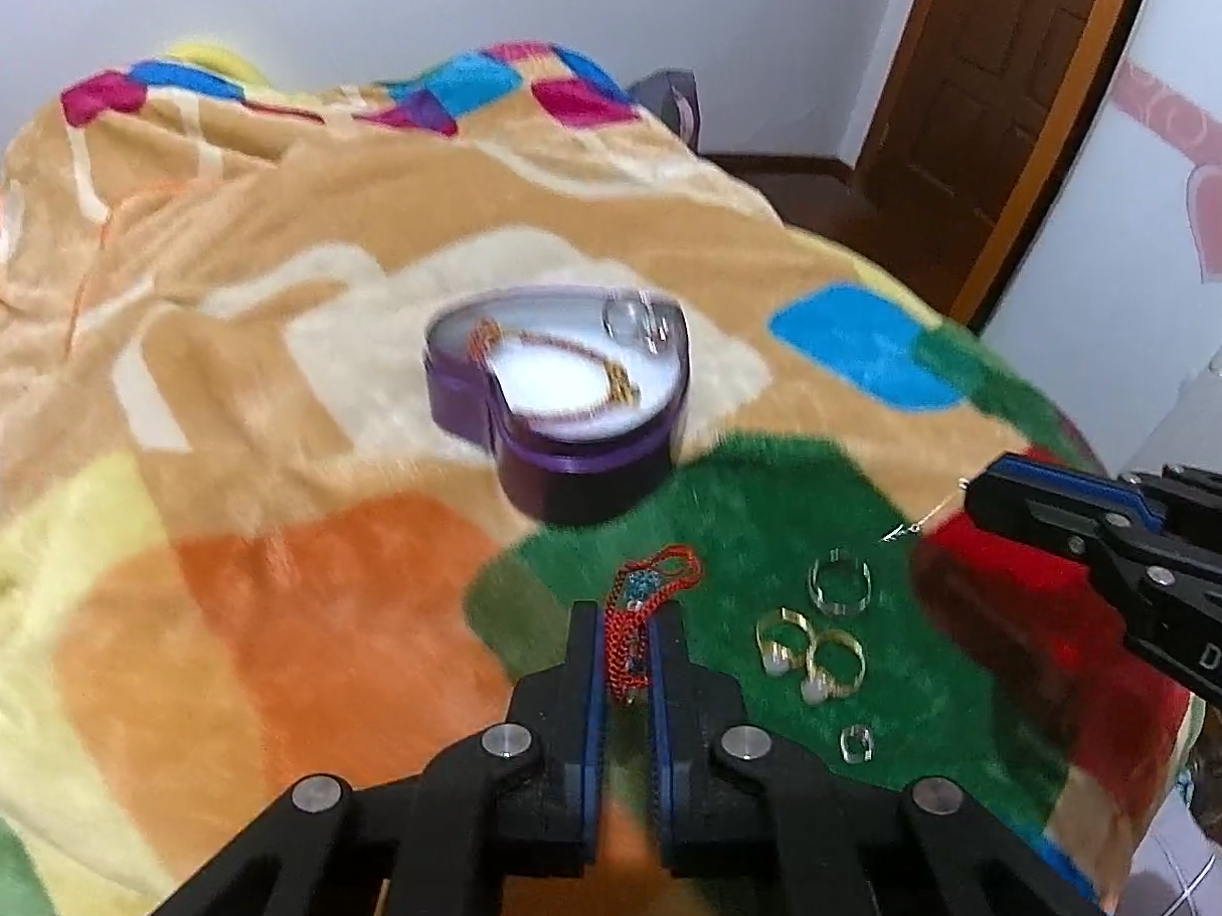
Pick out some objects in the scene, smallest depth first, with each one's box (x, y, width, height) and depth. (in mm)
1. silver ring: [839, 724, 35, 41]; 152 mm
2. gold ring: [802, 629, 65, 77]; 161 mm
3. gold ring: [755, 607, 61, 70]; 169 mm
4. purple heart-shaped box: [424, 287, 266, 238]; 182 mm
5. gold bracelet: [468, 319, 173, 103]; 234 mm

